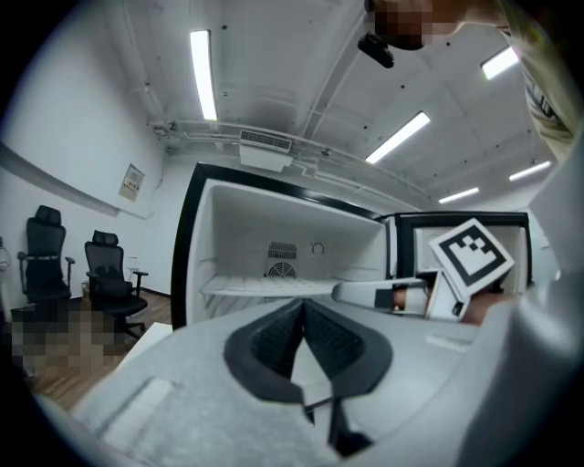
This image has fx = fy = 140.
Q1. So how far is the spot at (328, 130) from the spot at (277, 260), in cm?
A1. 284.2

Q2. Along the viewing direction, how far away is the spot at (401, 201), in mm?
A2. 3387

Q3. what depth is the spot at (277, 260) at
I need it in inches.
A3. 15.5

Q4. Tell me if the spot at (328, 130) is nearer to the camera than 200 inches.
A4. yes

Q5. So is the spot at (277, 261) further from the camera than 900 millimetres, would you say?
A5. no

